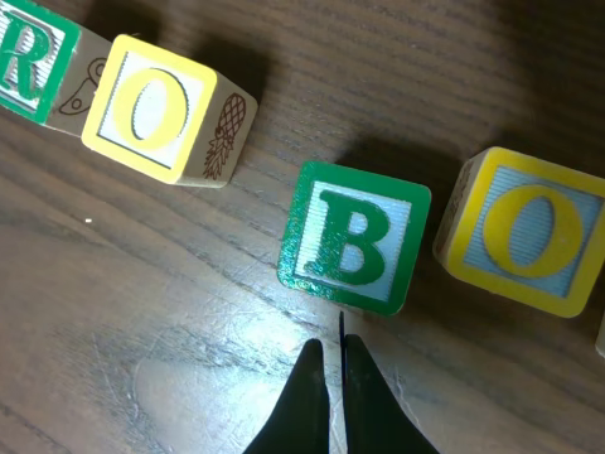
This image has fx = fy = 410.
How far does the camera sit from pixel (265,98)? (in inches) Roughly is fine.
It's 5 inches away.

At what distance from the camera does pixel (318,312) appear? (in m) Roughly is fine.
Its depth is about 0.13 metres.

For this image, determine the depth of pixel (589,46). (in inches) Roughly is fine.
Pixel (589,46) sits about 4 inches away.

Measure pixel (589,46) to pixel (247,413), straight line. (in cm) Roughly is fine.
approx 15 centimetres

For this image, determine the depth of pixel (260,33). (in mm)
Estimated at 125 millimetres.

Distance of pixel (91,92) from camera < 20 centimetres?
yes

